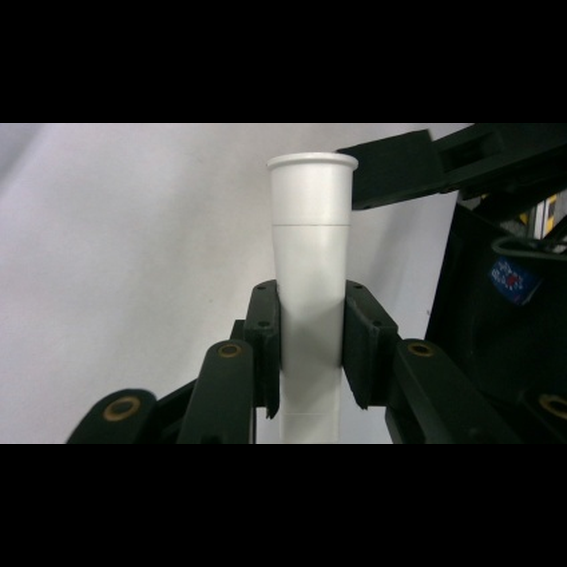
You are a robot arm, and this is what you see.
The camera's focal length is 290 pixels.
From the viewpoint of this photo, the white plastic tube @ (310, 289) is 2.9 inches away.
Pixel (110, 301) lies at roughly 6.4 inches from the camera.
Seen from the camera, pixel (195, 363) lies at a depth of 6.5 inches.
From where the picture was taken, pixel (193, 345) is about 6.6 inches away.
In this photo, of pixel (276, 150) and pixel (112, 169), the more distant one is pixel (276, 150).
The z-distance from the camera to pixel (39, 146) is 6.7 inches.
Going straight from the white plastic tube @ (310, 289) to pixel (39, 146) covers 7.7 inches.
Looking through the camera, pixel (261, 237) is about 7.4 inches away.
